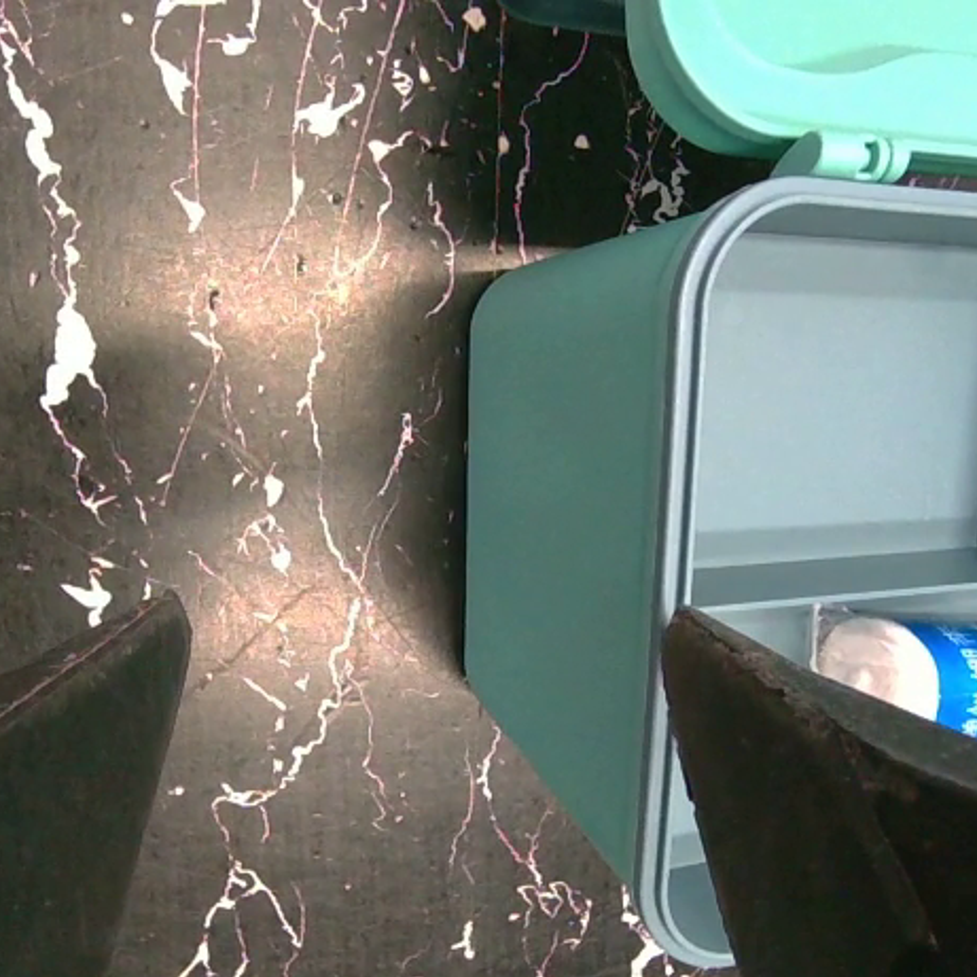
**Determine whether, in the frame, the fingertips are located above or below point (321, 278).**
The fingertips appear below point (321, 278) in the frame.

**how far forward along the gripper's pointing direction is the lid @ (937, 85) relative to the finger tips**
The lid @ (937, 85): 8.6cm.

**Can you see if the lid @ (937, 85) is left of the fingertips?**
No

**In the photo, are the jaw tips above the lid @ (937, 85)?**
No.

